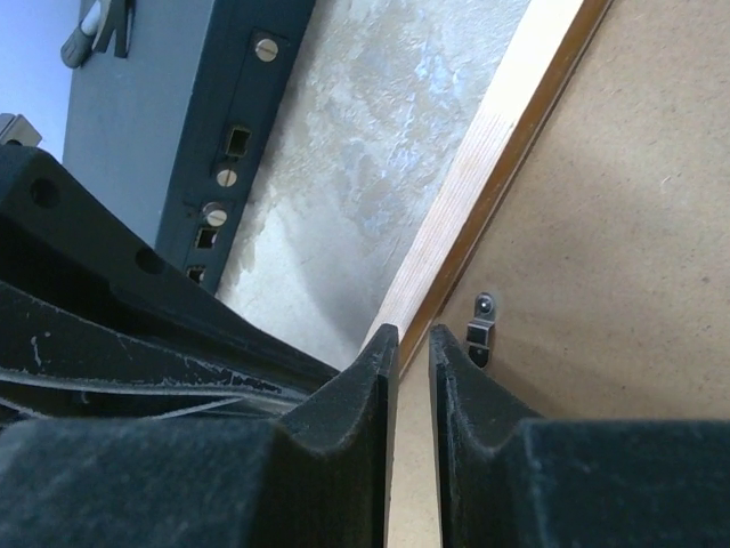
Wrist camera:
- Does the point at <116, 372> or the point at <165, 107> sit farther from the camera?
= point at <165, 107>
- What is the depth value of the point at <157, 201>, in centimeters? Number only.
= 27.4
- How far does the point at <88, 290> lie from the point of view of this shot, in centimeters? Number only.
= 14.4
- What is the direct line distance between the point at <157, 201> and the point at <400, 509>, in centimeters? Number only.
= 19.8
- Compare the point at <184, 159> with the point at <400, 509>: which one is closer to the camera?
= point at <400, 509>
- If I'm looking through this camera, how far away is the point at <463, 214>, in centimeters? Number only.
= 13.9
- how far is the point at <165, 107> from the point at <184, 159> in real life
Measure in centimeters. Number only.
= 3.1
